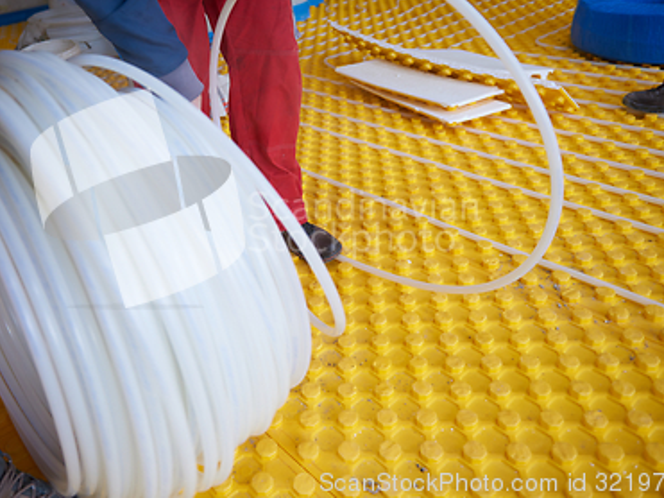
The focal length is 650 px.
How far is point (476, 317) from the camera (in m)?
1.263
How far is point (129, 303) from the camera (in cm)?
83.1
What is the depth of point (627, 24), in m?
2.187
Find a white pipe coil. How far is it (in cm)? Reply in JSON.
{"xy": [76, 310], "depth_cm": 85.3}
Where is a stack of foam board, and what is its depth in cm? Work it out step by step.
Pixel: (425, 90)
Edge pixels: (337, 68), (505, 110)
Size in pixels = sqrt((505 - 337)^2 + (110 - 68)^2) = 173 px
True size ≈ 56.0 cm
Depth = focal length * true size / size in pixels = 650 * 56.0 / 173 = 210.4 cm
